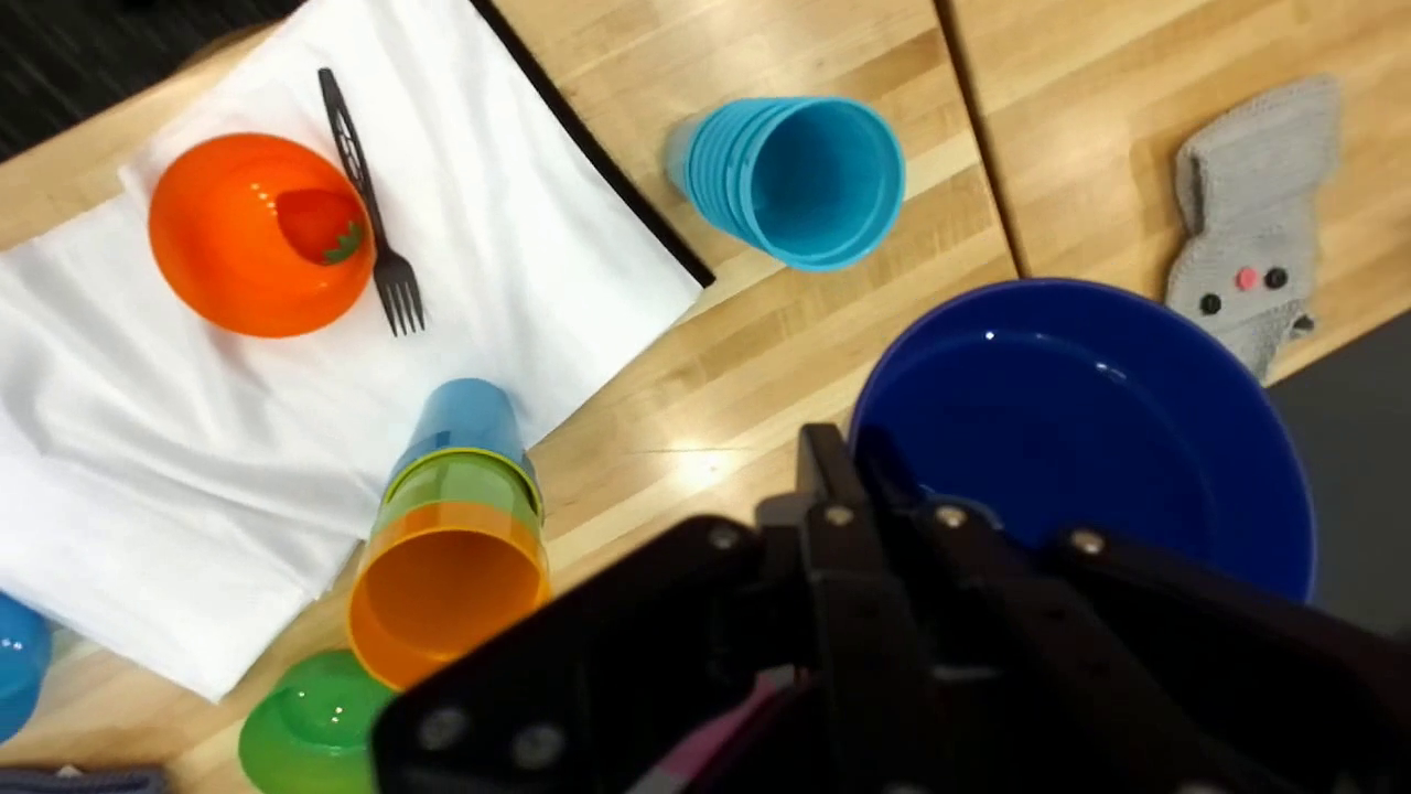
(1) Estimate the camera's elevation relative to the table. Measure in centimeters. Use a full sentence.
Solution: The lens's height over the table is 56.4 centimeters.
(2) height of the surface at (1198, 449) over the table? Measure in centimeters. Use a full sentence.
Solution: The surface at (1198, 449) is 41.6 centimeters above the table.
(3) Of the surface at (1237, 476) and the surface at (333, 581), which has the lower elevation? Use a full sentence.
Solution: The one that's lower is the surface at (333, 581).
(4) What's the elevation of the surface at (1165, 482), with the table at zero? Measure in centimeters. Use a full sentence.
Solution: The surface at (1165, 482) is 41.5 centimeters above the table.
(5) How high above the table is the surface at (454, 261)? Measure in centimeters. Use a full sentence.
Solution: Relative to the table, the height of the surface at (454, 261) is 0.0 centimeters.
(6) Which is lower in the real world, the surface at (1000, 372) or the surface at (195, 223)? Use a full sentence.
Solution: Of the surface at (1000, 372) and the surface at (195, 223), the surface at (195, 223) is lower.
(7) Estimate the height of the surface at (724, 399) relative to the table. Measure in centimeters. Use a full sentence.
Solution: Measured up from the table, the surface at (724, 399) is at 0.0 centimeters.
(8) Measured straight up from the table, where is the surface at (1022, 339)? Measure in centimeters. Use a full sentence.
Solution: Relative to the table, the height of the surface at (1022, 339) is 39.0 centimeters.
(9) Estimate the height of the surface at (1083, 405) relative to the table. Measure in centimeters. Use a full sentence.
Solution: Measured up from the table, the surface at (1083, 405) is at 39.9 centimeters.
